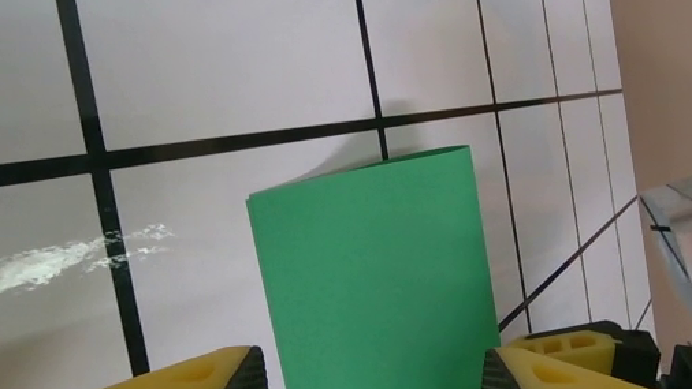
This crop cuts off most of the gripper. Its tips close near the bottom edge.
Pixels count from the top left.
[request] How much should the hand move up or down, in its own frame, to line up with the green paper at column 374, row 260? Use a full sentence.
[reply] The TCP, moving up or down in gripper coordinates to center on the green paper at column 374, row 260, needs to go 1.0 in down.
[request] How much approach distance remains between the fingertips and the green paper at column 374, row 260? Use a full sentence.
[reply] Ignoring sideways offset, the green paper at column 374, row 260 is ahead of the fingertips along the tool axis by 2.7 in.
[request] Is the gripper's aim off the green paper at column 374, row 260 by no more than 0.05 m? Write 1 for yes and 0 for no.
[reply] 1
